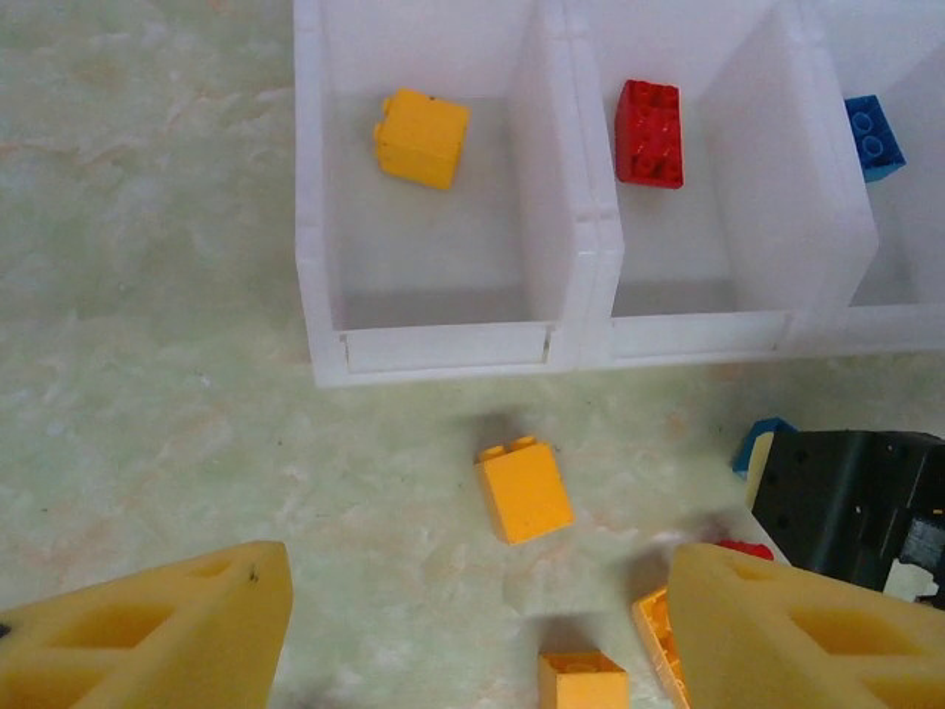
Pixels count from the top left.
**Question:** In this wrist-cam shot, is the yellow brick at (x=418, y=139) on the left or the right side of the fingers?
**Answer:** From the hand's current position, the yellow brick at (x=418, y=139) is to the left.

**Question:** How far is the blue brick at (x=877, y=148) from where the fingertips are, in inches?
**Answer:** The gap from the gripper tips to the blue brick at (x=877, y=148) is around 14.8 inches.

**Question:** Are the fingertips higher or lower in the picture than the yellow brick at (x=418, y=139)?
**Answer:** In the picture, the fingertips appear lower than the yellow brick at (x=418, y=139).

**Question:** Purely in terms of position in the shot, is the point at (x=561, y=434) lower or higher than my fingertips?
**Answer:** In the shot, the point at (x=561, y=434) appears higher than the fingertips.

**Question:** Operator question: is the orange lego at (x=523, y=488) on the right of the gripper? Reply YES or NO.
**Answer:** YES.

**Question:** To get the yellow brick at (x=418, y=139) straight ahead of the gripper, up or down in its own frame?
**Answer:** To aim directly at the yellow brick at (x=418, y=139), the end effector must shift, in its own frame, up.

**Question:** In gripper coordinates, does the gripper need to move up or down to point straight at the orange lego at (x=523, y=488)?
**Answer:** In the gripper's own frame, the vertical direction toward the orange lego at (x=523, y=488) is down.

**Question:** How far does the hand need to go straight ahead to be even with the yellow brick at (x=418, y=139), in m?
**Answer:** The gripper's remaining advance to be level with the yellow brick at (x=418, y=139) is 0.235 metres.

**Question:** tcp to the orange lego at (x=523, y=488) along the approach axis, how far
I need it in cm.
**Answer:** The forward distance from the fingertips along the tool axis to the orange lego at (x=523, y=488) is 12.9 centimetres.

